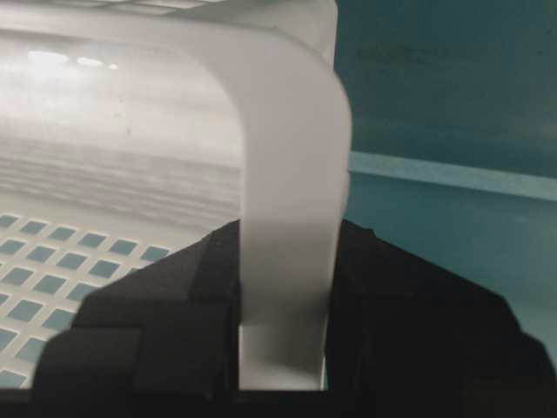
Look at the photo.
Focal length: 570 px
What's the spatial distance between the rim strip at pixel x=292, y=219 and the point at x=346, y=42? Answer in cm. Close to 20.1cm.
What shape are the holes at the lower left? Roughly square, with four sides
When you look at this photo, can you tell me which of the two, the point at x=546, y=168 or the rim strip at pixel x=292, y=219, is positioned farther away from the camera that took it? The point at x=546, y=168 is more distant.
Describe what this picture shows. A close-up of a white container with a curved rim and a grid of holes, with black gripper fingers at the bottom and a teal surface with a paler stripe behind it.
Where along the depth axis is the point at x=296, y=180, counting from the camera? Answer in cm. Looks like 10.3cm.
what is distance of the point at x=532, y=76 to the camera
Answer in cm. The depth is 27.1cm.
